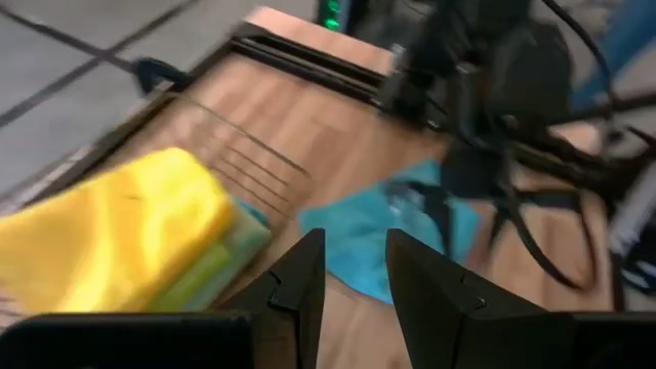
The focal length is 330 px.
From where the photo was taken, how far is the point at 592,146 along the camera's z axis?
62.8cm

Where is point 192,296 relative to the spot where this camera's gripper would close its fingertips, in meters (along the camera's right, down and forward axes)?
(-0.148, 0.090, 0.221)

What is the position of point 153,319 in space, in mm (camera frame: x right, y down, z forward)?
(-19, 14, 34)

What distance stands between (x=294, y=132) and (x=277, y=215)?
0.164 metres

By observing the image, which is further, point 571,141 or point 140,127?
point 571,141

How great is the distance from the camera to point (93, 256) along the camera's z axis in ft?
0.993

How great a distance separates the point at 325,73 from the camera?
2.127ft

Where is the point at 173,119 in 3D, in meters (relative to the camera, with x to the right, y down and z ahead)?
(-0.260, -0.114, 0.550)

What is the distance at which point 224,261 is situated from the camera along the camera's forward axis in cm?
34.6

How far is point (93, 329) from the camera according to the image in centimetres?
3.4

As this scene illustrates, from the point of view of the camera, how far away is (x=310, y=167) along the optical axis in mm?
527

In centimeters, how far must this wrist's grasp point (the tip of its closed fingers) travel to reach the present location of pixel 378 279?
33.5

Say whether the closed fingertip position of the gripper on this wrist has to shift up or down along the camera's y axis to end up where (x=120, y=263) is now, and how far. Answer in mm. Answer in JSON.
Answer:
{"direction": "down", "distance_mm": 50}

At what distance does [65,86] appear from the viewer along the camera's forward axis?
5.712 ft

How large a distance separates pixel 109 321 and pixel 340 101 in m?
0.616

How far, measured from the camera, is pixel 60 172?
45.5cm

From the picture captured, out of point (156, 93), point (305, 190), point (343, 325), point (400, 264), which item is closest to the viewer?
point (400, 264)

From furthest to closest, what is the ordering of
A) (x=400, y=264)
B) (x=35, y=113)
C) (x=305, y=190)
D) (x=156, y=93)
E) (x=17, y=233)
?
(x=35, y=113), (x=156, y=93), (x=305, y=190), (x=17, y=233), (x=400, y=264)

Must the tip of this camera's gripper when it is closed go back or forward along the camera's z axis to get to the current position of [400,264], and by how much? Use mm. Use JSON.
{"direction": "back", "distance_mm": 19}

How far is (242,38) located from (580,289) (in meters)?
0.721

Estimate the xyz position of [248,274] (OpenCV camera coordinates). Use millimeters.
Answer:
(-103, 109, 418)

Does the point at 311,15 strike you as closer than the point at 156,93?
No

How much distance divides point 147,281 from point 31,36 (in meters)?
2.487

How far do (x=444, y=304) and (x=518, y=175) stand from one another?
1.963ft

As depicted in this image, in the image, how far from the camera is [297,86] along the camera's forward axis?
0.633m

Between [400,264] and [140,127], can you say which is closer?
[400,264]

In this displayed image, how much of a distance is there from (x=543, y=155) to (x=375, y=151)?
313 mm
